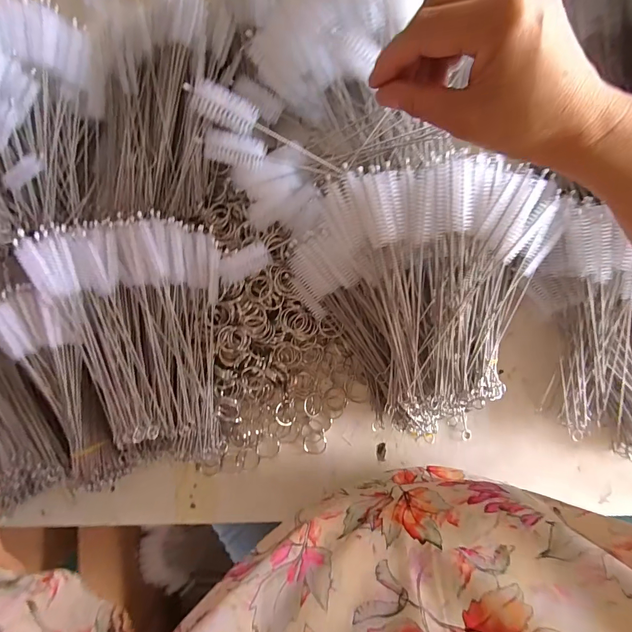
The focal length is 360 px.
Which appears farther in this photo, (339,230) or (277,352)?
(277,352)

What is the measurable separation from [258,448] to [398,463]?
0.147m

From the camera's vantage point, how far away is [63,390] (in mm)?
351

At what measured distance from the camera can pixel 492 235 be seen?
0.911 ft

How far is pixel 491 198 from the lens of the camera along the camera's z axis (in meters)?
0.270

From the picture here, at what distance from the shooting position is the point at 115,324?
0.336m

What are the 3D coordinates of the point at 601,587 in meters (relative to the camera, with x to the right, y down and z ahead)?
(0.135, 0.128, 0.166)

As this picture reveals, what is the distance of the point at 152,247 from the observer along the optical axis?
1.046 ft

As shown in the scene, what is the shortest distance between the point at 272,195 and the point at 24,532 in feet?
2.433

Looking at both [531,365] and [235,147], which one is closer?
[235,147]

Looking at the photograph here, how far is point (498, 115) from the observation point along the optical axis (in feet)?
0.605

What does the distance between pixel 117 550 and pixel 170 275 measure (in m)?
0.730

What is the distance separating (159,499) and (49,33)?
0.471 meters

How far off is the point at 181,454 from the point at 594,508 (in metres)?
0.408

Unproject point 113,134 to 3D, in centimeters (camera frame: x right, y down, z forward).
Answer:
(-21.2, -19.0, 37.8)

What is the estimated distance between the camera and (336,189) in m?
0.273

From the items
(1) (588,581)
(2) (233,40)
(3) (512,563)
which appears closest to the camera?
(1) (588,581)

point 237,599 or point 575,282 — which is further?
point 575,282

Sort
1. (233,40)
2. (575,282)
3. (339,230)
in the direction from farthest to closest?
(233,40), (575,282), (339,230)

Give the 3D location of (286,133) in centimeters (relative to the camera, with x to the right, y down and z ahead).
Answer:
(-3.1, -18.9, 37.2)

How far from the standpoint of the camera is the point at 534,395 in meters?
0.350

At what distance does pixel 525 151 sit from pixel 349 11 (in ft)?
0.611

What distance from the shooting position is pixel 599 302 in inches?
11.84
